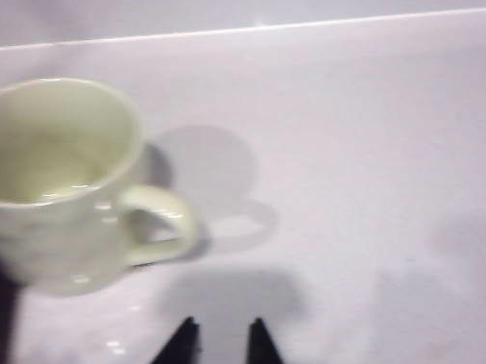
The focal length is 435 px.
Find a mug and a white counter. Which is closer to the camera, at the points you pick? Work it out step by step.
Mug: at (50, 183), depth ≈ 28.6 cm
White counter: at (405, 156), depth ≈ 34.9 cm
Compare the depths: 28.6 < 34.9
Closer: mug
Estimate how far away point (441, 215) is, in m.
0.311
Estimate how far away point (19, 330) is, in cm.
24.0
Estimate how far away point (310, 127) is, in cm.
36.6
